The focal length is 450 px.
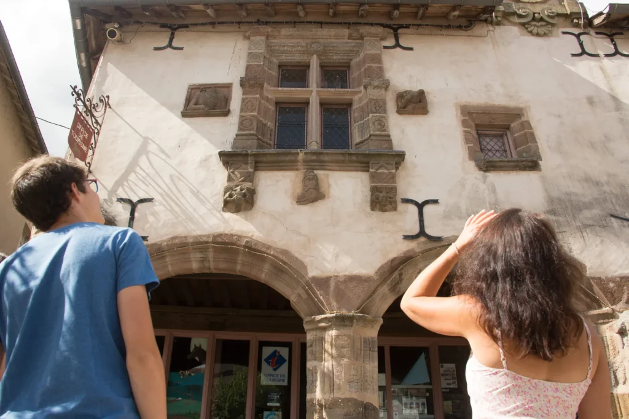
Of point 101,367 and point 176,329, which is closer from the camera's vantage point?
point 101,367

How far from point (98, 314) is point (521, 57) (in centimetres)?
581

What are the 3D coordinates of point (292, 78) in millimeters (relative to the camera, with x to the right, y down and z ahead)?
(-275, -1648, 5703)

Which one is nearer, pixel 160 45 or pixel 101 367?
pixel 101 367

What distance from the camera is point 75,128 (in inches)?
176

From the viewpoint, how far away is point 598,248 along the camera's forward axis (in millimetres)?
4340

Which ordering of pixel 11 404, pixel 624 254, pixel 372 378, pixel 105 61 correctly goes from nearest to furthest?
pixel 11 404, pixel 372 378, pixel 624 254, pixel 105 61

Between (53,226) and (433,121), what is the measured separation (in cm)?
434

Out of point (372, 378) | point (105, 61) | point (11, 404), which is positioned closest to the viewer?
point (11, 404)

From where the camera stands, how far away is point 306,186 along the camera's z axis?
175 inches

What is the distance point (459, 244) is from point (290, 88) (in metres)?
4.31

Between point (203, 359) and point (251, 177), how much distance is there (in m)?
2.75

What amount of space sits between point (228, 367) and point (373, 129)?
3527 mm

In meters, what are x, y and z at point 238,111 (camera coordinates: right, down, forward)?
(-0.85, -1.10, 5.05)

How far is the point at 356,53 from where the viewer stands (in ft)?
18.6

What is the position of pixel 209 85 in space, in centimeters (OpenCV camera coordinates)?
(-123, -144, 527)

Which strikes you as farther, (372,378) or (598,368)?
(372,378)

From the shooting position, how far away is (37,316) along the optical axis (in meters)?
1.14

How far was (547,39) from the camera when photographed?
575 centimetres

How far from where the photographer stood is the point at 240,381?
5.77 m

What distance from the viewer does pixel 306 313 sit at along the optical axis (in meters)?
3.99

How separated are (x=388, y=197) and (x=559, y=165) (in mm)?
1939

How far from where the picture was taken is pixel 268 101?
5289mm
